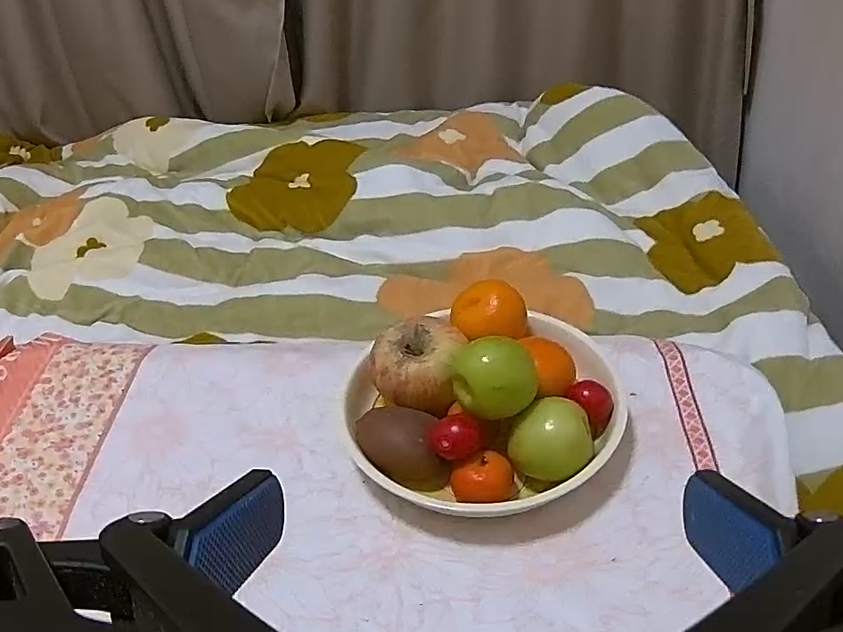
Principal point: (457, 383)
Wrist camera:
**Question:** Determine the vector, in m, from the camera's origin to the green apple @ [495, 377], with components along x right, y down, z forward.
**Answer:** (0.012, 0.035, 0.403)

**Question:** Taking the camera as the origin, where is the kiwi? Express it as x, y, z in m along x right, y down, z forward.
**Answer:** (-0.054, 0.075, 0.417)

